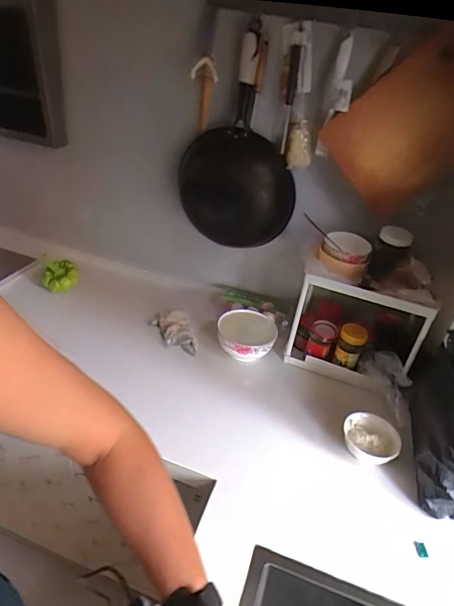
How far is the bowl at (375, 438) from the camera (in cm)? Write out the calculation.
Endpoints: (344, 438), (401, 438)
Real size ~ 11.9 cm
Size in pixels = 401 - 344 = 57 px
Focal length ~ 420 px
Distance from the camera = focal length * real size / size in pixels = 420 * 11.9 / 57 = 87.7 cm
